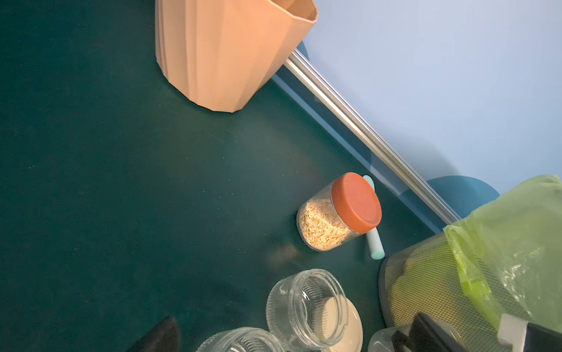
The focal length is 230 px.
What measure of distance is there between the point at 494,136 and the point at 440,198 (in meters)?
0.182

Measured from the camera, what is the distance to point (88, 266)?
0.676 ft

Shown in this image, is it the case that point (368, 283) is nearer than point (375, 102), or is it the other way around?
point (368, 283)

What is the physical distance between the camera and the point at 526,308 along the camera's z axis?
0.216 metres

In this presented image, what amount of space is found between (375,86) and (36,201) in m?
0.534

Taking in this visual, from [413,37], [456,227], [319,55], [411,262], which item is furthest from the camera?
[319,55]

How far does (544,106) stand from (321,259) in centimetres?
51.2

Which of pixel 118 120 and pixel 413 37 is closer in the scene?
pixel 118 120

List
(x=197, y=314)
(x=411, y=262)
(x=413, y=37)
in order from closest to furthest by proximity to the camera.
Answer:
1. (x=197, y=314)
2. (x=411, y=262)
3. (x=413, y=37)

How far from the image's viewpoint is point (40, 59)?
0.882 ft

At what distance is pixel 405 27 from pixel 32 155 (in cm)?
53.4

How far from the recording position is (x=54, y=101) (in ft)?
0.838

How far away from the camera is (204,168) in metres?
0.316

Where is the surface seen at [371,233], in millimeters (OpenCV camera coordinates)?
(170, 102, 413)

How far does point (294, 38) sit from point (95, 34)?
0.257 meters

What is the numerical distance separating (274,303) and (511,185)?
0.647 m

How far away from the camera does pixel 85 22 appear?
323 millimetres

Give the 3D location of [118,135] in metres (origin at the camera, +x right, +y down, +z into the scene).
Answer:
(-0.183, -0.042, 0.274)

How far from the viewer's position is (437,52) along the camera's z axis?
417 mm

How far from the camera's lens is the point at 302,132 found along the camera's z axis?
0.488m

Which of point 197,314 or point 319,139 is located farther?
point 319,139

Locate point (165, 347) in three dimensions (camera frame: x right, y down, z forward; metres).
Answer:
(-0.041, 0.057, 0.082)

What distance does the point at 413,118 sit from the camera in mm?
505
